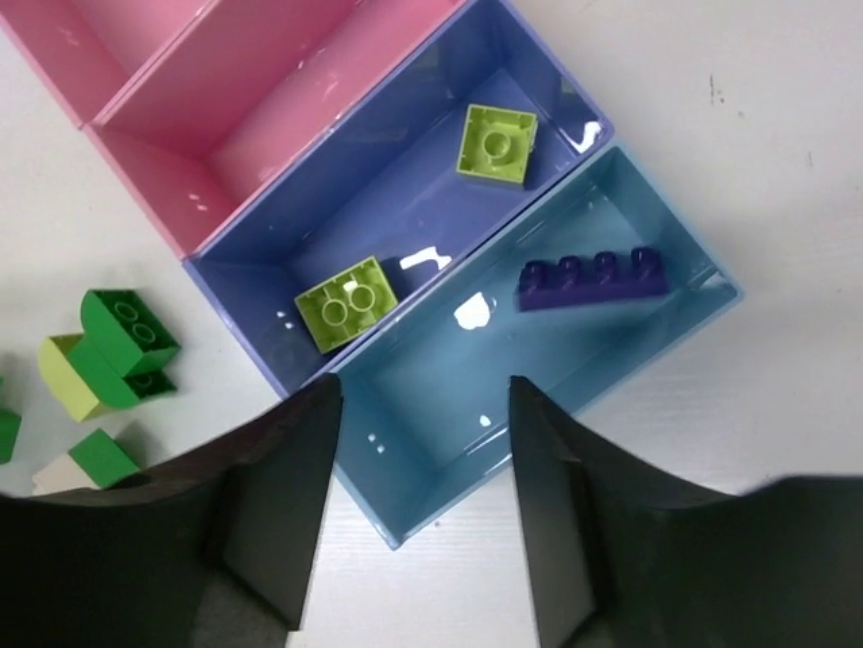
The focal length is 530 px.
1. With x growing to the right, is centre_x minus the curved green brick at x=124, y=330's x greater than zero?
yes
2. If a grasp were aimed at the exact centre of this view, on which side of the gripper would the pink box at x=202, y=97 be, right or left?
left
3. To centre the pink box at x=202, y=97 in the next shot, should the wrist yaw left or right?
left
